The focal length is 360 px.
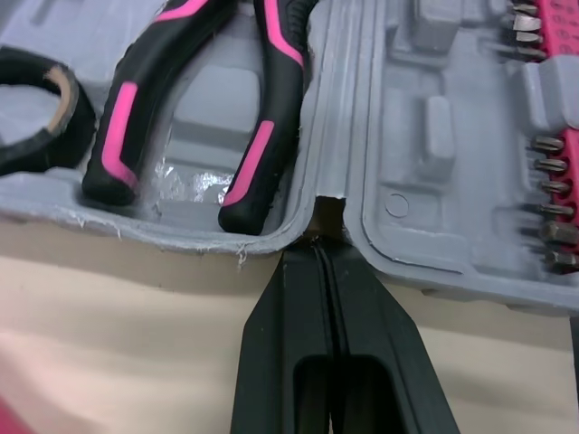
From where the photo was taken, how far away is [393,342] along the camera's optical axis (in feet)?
0.201

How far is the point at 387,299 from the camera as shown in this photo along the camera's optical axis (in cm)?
7.0

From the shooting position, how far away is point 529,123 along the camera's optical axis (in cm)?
11.4

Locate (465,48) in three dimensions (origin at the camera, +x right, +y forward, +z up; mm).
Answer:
(67, 135, 65)

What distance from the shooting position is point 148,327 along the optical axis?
0.096 meters

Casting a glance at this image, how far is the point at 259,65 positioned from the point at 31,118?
0.242 ft

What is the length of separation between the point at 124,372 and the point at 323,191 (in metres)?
0.070

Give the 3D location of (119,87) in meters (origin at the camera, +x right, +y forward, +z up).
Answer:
(-0.047, 0.099, 0.036)

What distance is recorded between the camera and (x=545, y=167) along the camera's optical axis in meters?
0.109

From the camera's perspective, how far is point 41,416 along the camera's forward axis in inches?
3.44

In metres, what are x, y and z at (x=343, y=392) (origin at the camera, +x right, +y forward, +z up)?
(0.009, 0.062, -0.031)

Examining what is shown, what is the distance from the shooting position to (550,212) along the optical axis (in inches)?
4.10

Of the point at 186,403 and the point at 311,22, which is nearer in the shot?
the point at 186,403

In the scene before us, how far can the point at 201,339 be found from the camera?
9.5 cm

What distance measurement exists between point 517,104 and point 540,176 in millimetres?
27

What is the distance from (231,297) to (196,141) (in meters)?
0.049

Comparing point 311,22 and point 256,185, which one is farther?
point 311,22

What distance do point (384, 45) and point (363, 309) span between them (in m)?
0.092

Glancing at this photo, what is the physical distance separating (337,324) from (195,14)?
0.106 metres

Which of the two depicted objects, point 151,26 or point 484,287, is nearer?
point 484,287

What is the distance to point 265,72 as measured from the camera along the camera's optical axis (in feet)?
0.374
